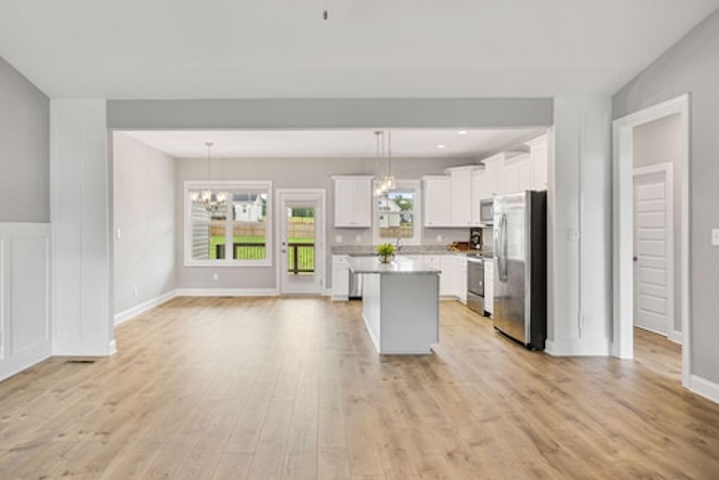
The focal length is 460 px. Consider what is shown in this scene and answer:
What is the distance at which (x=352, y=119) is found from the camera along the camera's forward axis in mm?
4587

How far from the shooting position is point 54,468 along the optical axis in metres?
2.47

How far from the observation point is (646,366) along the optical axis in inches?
180

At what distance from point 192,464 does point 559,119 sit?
4.40 meters

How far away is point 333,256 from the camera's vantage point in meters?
8.25

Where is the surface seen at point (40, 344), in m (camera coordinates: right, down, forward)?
(-3.07, 1.00, 4.32)

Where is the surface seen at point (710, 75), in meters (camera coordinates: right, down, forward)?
(2.62, -1.25, 3.63)

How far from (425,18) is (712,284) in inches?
116

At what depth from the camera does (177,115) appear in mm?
4490

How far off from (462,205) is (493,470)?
243 inches

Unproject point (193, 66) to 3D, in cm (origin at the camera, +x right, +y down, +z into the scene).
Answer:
(-148, -155, 396)

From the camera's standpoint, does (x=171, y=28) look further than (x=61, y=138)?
No

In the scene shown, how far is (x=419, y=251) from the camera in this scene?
853 cm

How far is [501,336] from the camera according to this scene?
570 centimetres

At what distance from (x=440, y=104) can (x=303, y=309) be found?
3.88m

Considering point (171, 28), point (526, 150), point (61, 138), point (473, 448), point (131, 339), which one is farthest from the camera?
point (526, 150)

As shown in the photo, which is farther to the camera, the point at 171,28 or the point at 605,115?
the point at 605,115

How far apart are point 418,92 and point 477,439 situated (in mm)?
3098

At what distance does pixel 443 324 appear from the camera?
20.7 feet

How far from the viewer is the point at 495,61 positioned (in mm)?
4106

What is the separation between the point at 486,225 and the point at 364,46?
15.3 ft

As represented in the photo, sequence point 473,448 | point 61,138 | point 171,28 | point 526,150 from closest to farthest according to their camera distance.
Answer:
point 473,448 → point 171,28 → point 61,138 → point 526,150

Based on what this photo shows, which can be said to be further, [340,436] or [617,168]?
[617,168]
